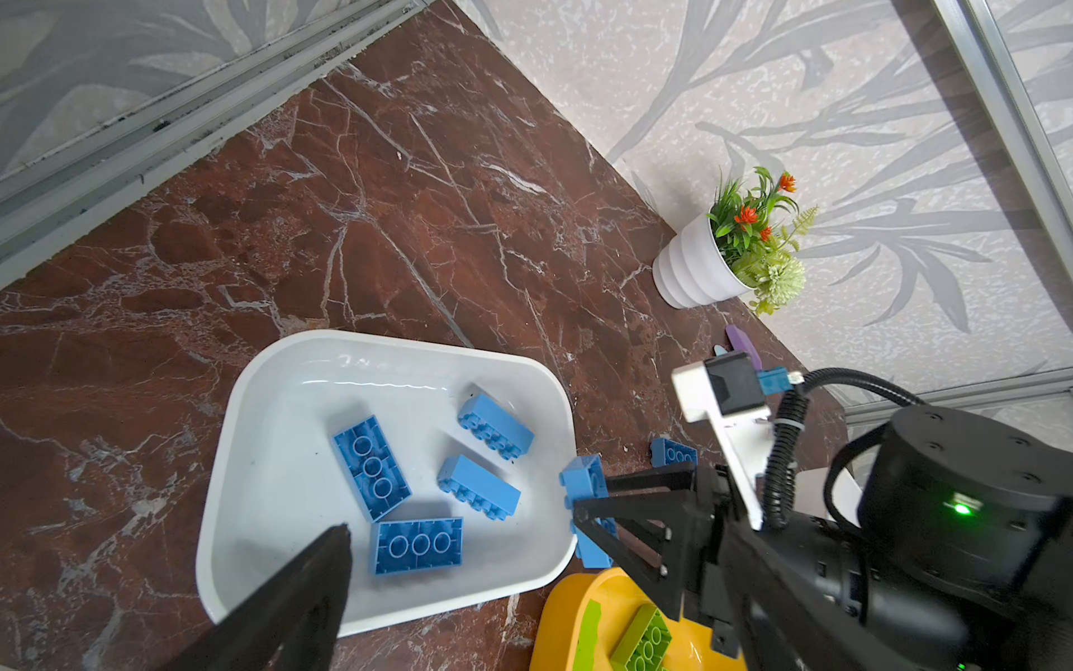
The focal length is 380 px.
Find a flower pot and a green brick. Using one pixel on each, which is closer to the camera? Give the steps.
Flower pot: pixel (691, 271), depth ≈ 53.5 cm
Green brick: pixel (646, 639), depth ≈ 36.1 cm
Comparison: 36.1 < 53.5
Closer to the camera: green brick
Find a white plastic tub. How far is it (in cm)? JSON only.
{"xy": [326, 378], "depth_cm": 28.9}
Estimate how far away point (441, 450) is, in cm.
33.0
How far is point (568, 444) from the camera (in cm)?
33.2
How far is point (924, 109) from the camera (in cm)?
49.1
